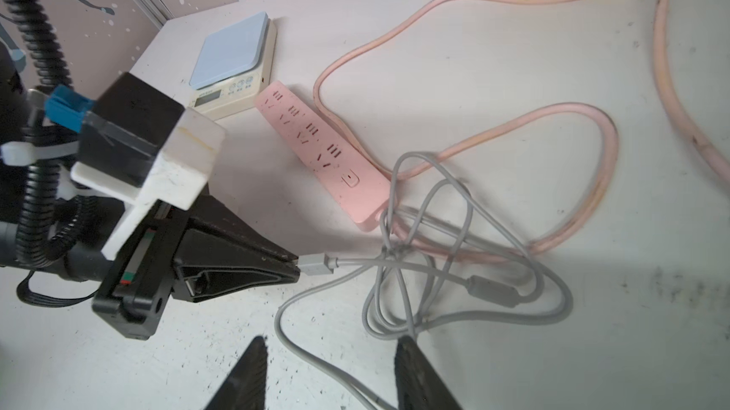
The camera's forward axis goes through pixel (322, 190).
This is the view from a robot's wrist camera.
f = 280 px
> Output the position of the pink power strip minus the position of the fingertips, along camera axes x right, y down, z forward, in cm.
(1.9, -5.8, 15.6)
